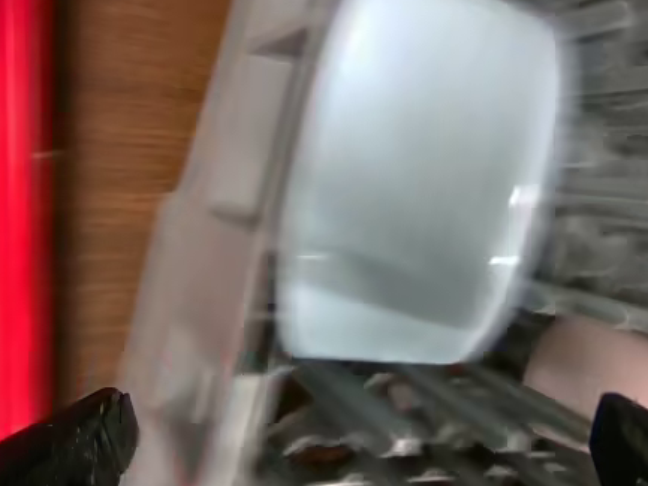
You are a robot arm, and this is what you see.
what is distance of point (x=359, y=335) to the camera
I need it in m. 0.129 m
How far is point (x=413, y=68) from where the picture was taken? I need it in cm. 11.7 cm
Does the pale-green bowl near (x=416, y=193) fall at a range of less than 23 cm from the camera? Yes
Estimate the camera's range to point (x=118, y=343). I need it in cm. 20.0 cm
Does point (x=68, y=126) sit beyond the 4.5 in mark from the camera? Yes
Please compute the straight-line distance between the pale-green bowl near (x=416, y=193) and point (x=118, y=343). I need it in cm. 14.0 cm
